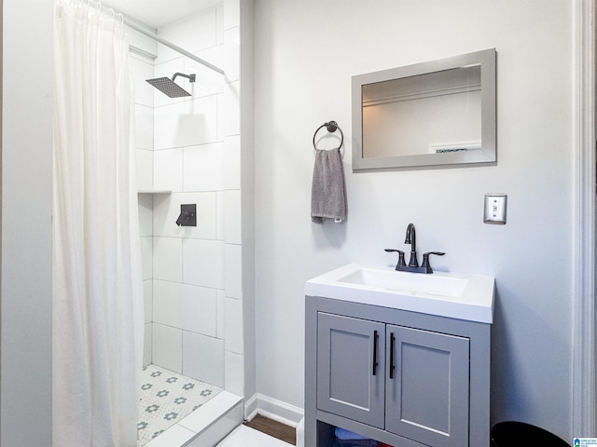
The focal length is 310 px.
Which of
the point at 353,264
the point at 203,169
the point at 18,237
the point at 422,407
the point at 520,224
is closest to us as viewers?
the point at 18,237

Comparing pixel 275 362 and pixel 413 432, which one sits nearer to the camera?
pixel 413 432

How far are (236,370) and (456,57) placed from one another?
199 cm

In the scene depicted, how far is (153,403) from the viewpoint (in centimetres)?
183

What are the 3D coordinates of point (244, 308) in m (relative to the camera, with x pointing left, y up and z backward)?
(0.32, -0.51, -1.85)

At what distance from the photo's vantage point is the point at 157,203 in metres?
2.26

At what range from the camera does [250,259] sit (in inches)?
74.5

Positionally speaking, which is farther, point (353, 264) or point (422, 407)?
point (353, 264)

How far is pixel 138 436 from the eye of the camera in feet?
5.10

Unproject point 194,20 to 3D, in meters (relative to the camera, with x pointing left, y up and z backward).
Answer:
(0.70, 1.37, -2.10)

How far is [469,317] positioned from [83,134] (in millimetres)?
1527

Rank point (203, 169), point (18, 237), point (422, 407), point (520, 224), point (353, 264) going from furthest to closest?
point (203, 169) → point (353, 264) → point (520, 224) → point (422, 407) → point (18, 237)

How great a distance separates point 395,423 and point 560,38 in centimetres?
158

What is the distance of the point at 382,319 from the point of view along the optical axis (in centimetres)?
112

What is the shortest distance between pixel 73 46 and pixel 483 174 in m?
1.72

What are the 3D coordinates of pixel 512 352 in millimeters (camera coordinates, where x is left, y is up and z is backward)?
(-897, -541, -1307)

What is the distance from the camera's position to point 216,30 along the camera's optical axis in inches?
79.4

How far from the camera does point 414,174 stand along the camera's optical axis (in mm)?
1484

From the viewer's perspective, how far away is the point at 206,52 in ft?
6.75

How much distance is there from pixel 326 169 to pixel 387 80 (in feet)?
1.70

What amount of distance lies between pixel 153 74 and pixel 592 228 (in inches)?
104

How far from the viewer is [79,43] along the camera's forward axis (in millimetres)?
1197

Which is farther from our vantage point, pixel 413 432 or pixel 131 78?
pixel 131 78
